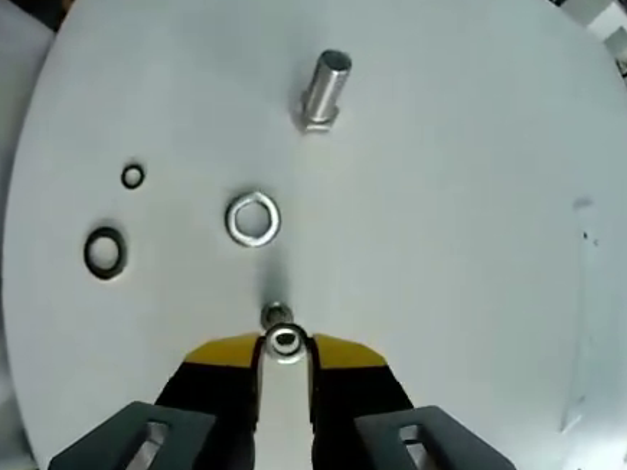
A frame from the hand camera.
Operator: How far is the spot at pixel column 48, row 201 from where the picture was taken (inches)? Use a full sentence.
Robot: In this image, the depth of the spot at pixel column 48, row 201 is roughly 6.4in.
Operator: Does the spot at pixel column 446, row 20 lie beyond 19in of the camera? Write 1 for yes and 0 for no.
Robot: 0
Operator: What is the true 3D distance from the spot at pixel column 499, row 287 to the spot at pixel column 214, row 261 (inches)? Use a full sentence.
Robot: From the spot at pixel column 499, row 287 to the spot at pixel column 214, row 261 it is 8.9in.
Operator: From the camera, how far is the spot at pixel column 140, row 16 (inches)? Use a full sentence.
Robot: The picture puts the spot at pixel column 140, row 16 at a depth of 7.6in.
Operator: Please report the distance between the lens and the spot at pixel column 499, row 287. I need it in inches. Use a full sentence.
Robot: The range from the camera to the spot at pixel column 499, row 287 is 8.8in.
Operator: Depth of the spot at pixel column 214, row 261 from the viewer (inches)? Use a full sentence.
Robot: Relative to the camera, the spot at pixel column 214, row 261 sits at a depth of 7.2in.
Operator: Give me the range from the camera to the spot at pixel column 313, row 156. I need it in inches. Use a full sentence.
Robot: The camera is separated from the spot at pixel column 313, row 156 by 8.0in.
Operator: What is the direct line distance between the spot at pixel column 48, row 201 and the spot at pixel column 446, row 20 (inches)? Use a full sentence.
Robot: The real-world distance between the spot at pixel column 48, row 201 and the spot at pixel column 446, row 20 is approximately 16.6in.
